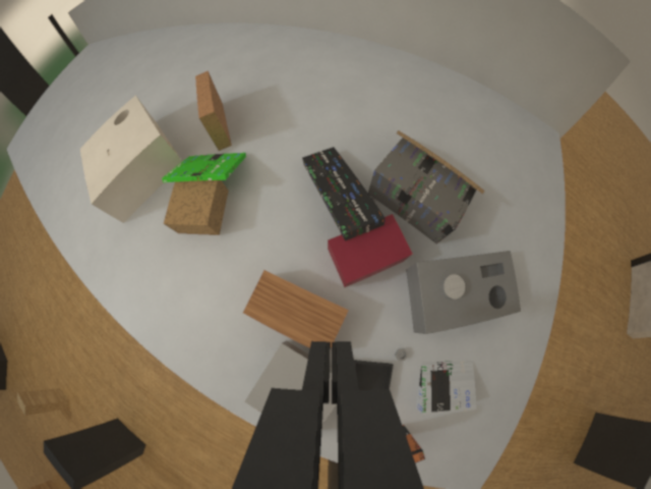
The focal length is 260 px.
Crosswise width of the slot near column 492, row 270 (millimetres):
14
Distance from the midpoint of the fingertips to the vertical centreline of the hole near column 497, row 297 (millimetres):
190
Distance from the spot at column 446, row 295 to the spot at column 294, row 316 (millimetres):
154
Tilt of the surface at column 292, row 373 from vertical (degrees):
90
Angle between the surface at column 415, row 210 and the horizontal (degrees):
90
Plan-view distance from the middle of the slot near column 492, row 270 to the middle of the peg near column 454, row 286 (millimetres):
61
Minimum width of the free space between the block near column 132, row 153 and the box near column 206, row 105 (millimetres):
59
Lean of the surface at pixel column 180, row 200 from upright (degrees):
90
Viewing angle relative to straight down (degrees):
16
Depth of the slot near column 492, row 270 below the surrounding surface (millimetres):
13
